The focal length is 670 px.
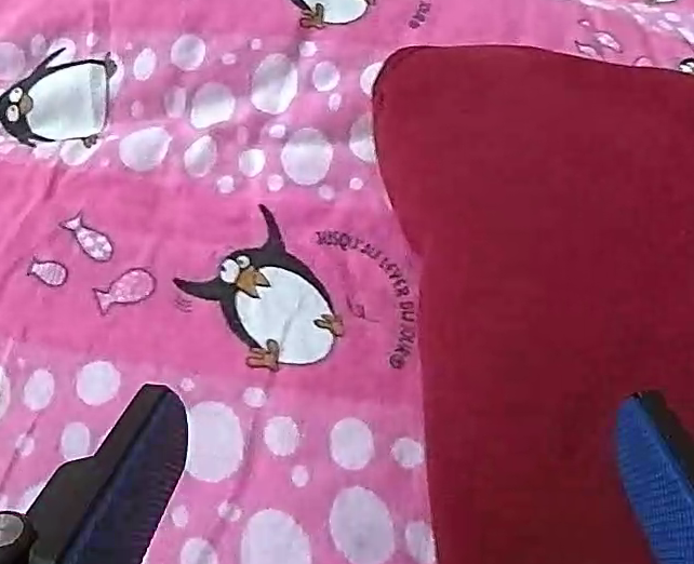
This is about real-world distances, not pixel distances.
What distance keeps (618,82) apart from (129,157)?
0.557ft

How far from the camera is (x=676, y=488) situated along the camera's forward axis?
0.282 ft

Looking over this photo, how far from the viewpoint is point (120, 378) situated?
0.613 ft

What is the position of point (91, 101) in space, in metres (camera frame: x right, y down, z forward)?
(-0.101, -0.069, 0.241)

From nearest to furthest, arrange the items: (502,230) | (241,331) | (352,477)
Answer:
(502,230), (352,477), (241,331)

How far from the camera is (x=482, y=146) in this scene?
0.17 metres

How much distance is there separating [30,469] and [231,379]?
65mm

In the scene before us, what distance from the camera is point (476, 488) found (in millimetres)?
124

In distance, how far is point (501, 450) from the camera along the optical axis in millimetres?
126

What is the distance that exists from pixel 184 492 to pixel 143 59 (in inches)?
6.43

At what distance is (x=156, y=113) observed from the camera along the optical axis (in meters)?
0.24

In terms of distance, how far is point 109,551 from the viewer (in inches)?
3.24

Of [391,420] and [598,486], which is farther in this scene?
[391,420]

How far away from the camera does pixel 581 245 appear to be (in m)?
0.15

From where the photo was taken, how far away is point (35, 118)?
0.24 metres

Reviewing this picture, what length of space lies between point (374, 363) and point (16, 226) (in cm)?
13.0

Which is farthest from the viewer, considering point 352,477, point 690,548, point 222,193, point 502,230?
point 222,193

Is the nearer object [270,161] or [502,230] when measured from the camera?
[502,230]

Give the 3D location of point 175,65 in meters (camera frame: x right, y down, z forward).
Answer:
(-0.067, -0.082, 0.242)

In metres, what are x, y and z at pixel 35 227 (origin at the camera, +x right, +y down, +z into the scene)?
(-0.108, -0.017, 0.212)

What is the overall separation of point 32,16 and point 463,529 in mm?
253

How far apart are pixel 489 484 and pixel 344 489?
6.0cm

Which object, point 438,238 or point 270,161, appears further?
point 270,161
